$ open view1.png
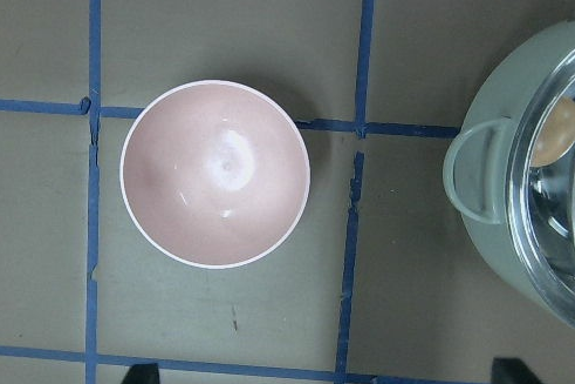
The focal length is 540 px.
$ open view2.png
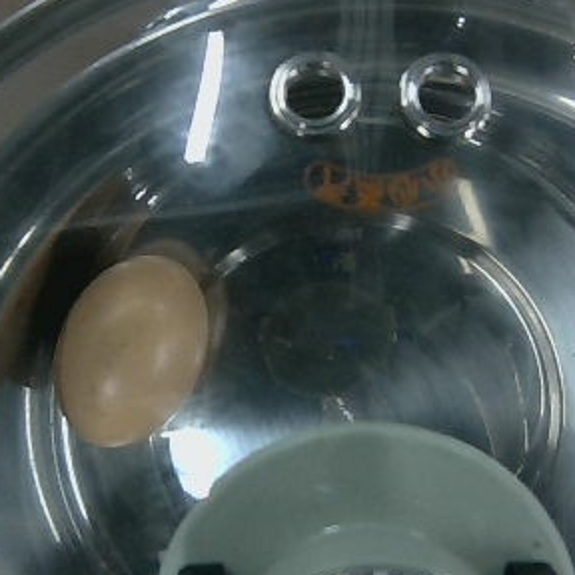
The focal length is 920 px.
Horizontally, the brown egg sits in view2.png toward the left.
